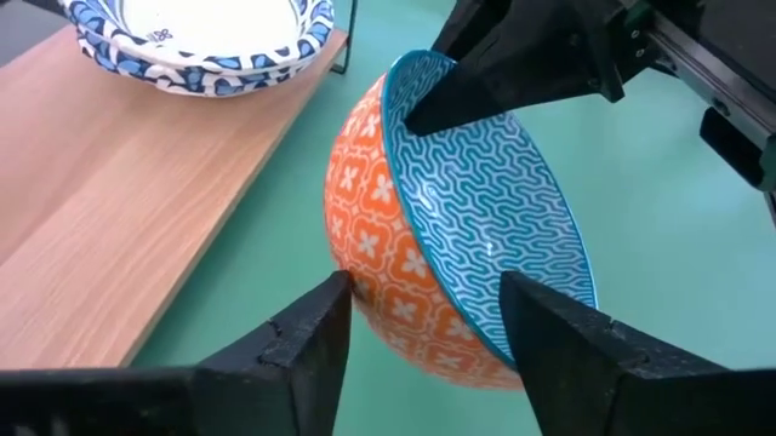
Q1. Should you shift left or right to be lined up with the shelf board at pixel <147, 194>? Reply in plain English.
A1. Left, as far as I can tell.

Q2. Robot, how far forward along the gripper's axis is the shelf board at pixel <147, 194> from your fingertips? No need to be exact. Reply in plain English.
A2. It's 160 millimetres.

